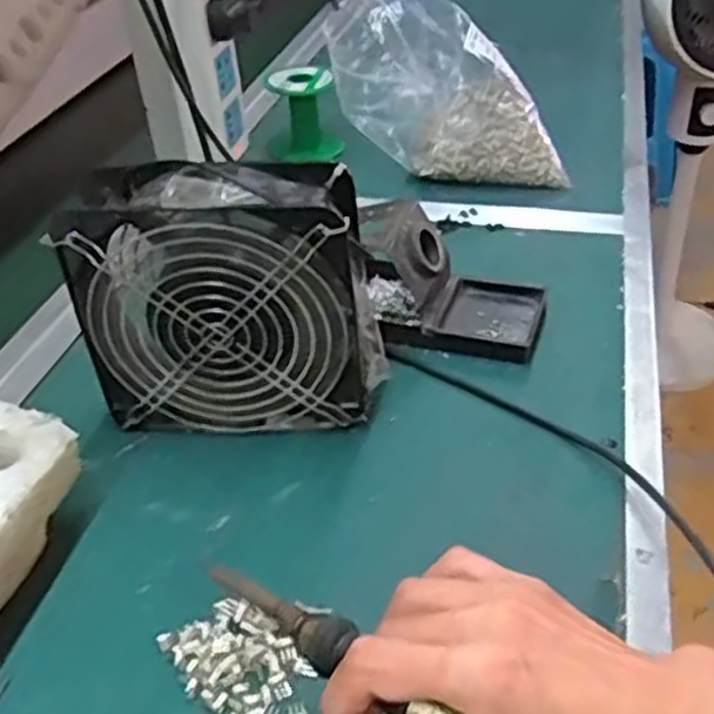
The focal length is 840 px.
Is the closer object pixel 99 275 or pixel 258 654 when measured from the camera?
pixel 258 654

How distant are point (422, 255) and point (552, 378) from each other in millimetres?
113

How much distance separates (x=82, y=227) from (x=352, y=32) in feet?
1.297

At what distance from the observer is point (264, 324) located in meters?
0.452

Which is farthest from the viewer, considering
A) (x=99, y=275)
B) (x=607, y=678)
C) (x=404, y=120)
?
(x=404, y=120)

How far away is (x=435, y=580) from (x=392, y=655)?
51 mm

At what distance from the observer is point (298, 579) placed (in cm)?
43.7

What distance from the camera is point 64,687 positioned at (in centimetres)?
38.7

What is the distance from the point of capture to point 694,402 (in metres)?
1.429

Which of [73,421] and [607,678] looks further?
[73,421]

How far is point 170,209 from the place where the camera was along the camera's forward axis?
413mm

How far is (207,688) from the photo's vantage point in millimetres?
376

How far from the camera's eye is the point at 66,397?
0.536m

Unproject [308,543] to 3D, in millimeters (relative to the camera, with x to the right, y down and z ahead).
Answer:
(-25, 97, 449)

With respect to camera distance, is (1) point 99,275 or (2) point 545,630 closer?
(2) point 545,630

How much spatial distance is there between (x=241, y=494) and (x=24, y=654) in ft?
0.417

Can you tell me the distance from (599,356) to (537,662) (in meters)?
0.279

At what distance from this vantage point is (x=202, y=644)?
0.390 metres

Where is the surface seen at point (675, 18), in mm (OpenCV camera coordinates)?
(465, -495, 1181)

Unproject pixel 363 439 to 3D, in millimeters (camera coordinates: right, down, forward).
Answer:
(4, 48, 494)

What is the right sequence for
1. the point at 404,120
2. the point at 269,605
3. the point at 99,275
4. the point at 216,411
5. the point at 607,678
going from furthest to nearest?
the point at 404,120, the point at 216,411, the point at 99,275, the point at 269,605, the point at 607,678

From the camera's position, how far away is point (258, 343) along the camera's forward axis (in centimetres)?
45.9

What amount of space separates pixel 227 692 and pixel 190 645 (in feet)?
0.093
